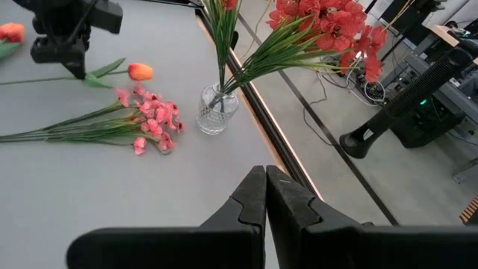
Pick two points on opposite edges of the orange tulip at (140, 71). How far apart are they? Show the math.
True size ≈ 4.5 cm
Edges: (128, 71), (152, 71)
Size in the image = 152 - 128 = 24 px
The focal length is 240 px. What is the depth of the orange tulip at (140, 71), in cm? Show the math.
Depth = focal length · true size / size in the image = 240 · 4.5 / 24 = 45.0 cm
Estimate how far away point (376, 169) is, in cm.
216.6
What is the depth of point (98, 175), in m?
0.36
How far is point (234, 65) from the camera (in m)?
0.66
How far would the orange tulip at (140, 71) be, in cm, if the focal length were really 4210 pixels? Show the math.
Depth = focal length · true size / size in the image = 4210 · 4.5 / 24 = 789.4 cm
